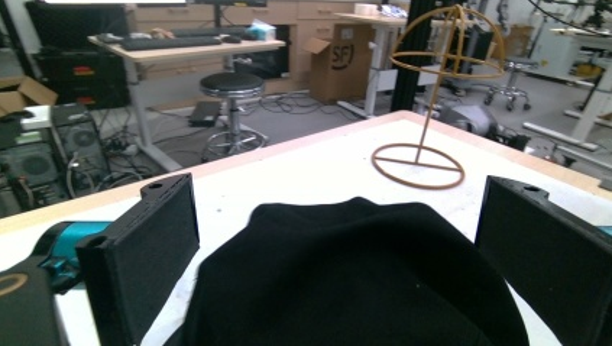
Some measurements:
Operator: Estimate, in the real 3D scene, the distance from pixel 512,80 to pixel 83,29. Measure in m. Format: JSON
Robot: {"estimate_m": 3.76}
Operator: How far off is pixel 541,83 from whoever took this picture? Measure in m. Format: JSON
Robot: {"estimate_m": 3.88}
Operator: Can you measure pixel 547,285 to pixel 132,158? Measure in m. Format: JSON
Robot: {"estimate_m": 1.99}
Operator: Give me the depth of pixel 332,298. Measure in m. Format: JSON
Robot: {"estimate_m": 0.14}
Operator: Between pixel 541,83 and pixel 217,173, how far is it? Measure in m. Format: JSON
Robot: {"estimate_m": 4.70}
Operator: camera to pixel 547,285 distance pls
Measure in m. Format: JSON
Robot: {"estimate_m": 0.07}
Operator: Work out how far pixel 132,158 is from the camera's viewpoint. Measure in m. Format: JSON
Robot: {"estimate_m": 1.77}
